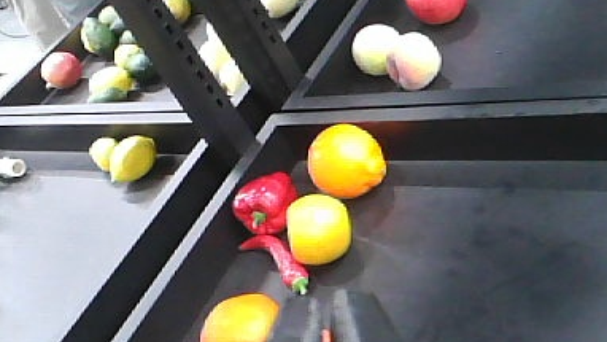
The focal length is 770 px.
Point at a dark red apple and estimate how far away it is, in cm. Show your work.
Pixel: (59, 69)
Edge pixels: (40, 69), (81, 69)
Size in pixels = 81 − 40 = 41 px
Actual size ≈ 8.1 cm
Distance = focal length × actual size ÷ size in pixels = 770 × 8.1 ÷ 41 = 152.1 cm
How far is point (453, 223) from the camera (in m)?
0.874
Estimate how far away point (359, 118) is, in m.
0.982
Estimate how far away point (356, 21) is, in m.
1.211
